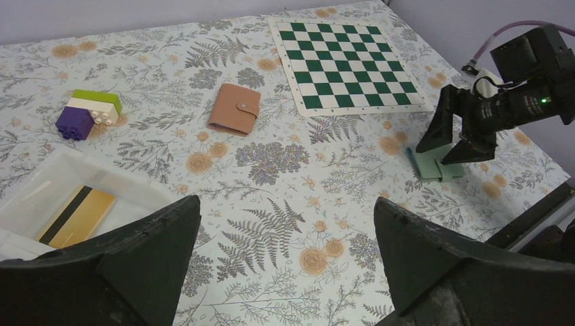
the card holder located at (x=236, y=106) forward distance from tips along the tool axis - 34.4 centimetres
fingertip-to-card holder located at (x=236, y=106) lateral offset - 9.4 centimetres to the left
